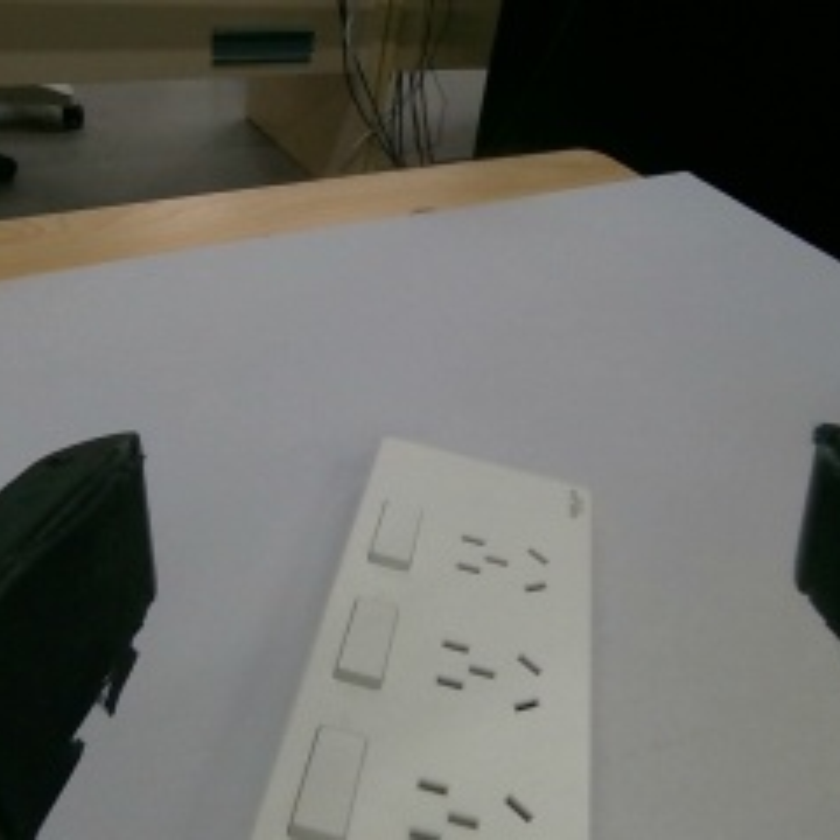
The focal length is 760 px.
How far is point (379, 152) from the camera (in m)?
1.710
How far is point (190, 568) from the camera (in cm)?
26.7
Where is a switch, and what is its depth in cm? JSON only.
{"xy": [372, 617], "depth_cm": 23.5}
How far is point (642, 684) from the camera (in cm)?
26.4
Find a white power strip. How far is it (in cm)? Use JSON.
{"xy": [439, 726], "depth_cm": 21.4}
